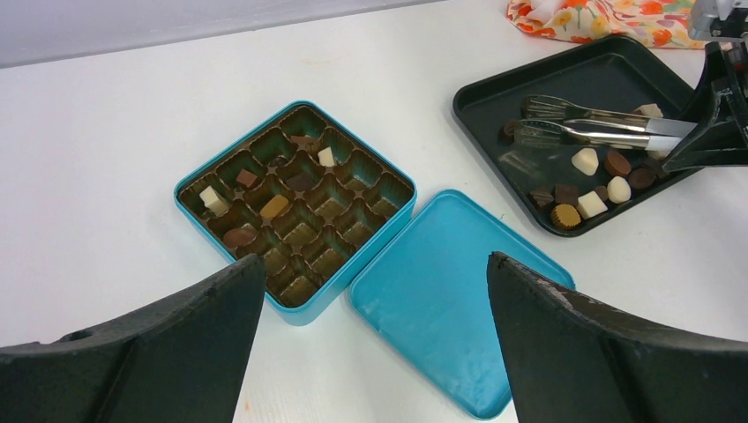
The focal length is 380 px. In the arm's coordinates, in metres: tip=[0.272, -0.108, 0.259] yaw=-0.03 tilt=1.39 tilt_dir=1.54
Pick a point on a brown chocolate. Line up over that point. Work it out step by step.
Brown chocolate: pixel (617, 165)
Going straight down, the gripper lands at: (364, 358)
Offset right in the picture ≈ 0.312 m
Offset up in the picture ≈ 0.225 m
Picture right, in the arm's axes = (cos(yaw), sin(yaw)) = (cos(-0.03), sin(-0.03)) = (1.000, -0.030)
Picture up, in the arm's axes = (-sin(yaw), cos(yaw)) = (0.030, 1.000)
Move = offset right × picture right + offset up × picture up = 0.312 × (1.000, -0.030) + 0.225 × (0.030, 1.000) = (0.319, 0.216) m
New position = tip + move = (0.272, -0.108) + (0.319, 0.216) = (0.591, 0.108) m
Distance to move = √(0.319² + 0.216²) = 0.385 m
Lined up already (within 0.02 m)? 0.385 ≥ 0.02, so no
